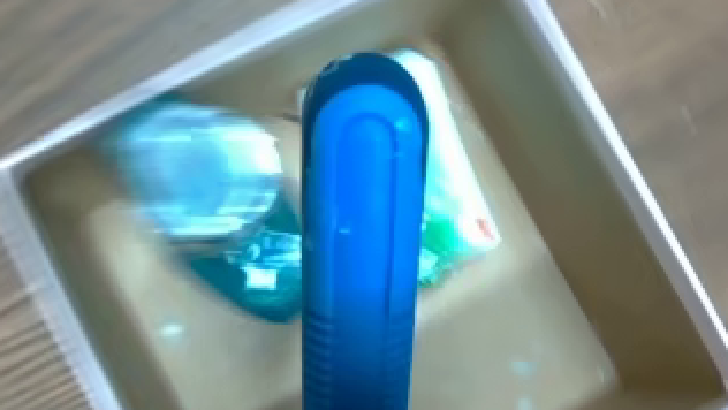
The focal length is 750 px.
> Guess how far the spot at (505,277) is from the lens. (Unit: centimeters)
34 centimeters.
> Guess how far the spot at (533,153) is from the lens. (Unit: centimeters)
31 centimeters.
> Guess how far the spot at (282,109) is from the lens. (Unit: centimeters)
33 centimeters.
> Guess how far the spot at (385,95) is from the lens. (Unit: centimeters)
6 centimeters.
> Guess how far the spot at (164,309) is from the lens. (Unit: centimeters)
33 centimeters.
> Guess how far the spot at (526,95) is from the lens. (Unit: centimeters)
29 centimeters.
